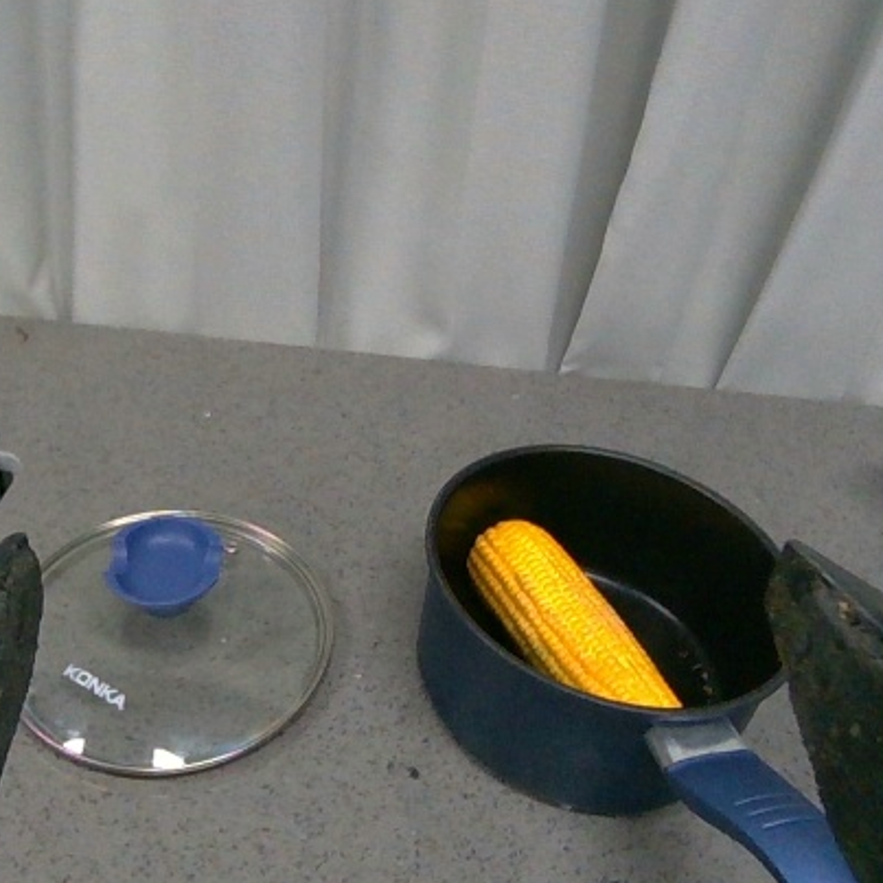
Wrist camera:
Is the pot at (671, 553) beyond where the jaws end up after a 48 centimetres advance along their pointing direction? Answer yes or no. No
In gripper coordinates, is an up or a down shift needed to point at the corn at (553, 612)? Down
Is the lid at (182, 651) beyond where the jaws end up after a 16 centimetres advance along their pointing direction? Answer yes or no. Yes
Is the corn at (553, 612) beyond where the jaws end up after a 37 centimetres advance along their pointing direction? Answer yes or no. No
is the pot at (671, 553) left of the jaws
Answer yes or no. No
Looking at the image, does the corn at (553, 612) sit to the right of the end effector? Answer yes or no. Yes
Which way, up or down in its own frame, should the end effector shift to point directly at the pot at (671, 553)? Down
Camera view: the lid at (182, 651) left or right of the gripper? Left
